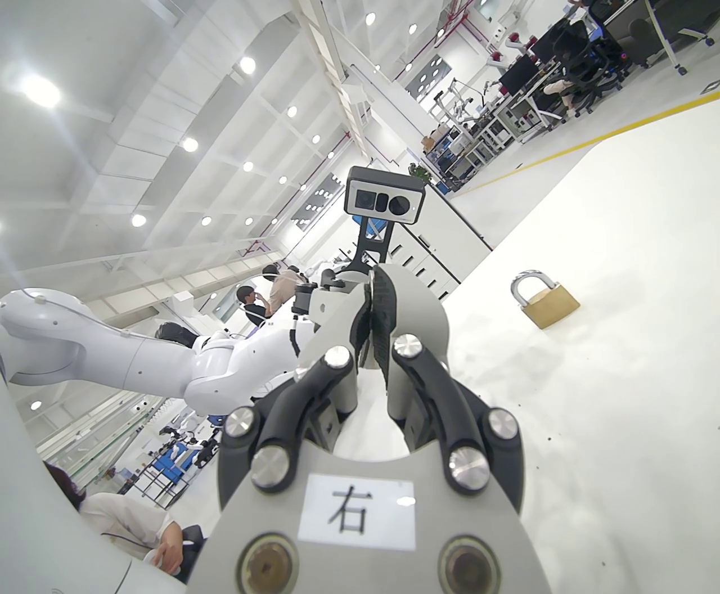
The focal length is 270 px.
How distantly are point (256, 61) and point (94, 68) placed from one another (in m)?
1.754

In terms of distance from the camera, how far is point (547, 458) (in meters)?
0.187

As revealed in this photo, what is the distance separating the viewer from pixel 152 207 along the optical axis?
3612 millimetres

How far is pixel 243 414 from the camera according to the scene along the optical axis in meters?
0.071

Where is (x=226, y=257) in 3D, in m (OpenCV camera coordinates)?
(-3.254, -0.683, 6.168)

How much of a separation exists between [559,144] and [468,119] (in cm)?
257.7

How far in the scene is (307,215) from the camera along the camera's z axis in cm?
635.9

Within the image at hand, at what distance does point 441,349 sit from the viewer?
94 mm

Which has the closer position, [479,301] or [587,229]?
[587,229]

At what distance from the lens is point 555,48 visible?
10.292ft

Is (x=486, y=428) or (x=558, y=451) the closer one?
(x=486, y=428)

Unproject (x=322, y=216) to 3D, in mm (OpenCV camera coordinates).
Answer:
(-972, -1567, 5972)

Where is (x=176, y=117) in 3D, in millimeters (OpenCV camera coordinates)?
(-2123, -1885, 2817)

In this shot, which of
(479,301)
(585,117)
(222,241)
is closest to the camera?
(479,301)

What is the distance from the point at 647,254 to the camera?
232 mm

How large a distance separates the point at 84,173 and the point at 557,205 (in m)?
3.970

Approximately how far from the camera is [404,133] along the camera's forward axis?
4844mm

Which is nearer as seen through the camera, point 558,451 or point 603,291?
point 558,451

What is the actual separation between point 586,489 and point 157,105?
12.663 ft

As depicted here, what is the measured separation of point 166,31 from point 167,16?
0.395 ft

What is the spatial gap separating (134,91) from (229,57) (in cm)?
104.1

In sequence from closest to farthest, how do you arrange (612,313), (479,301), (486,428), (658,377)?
(486,428) → (658,377) → (612,313) → (479,301)

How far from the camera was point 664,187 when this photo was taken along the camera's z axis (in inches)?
10.46
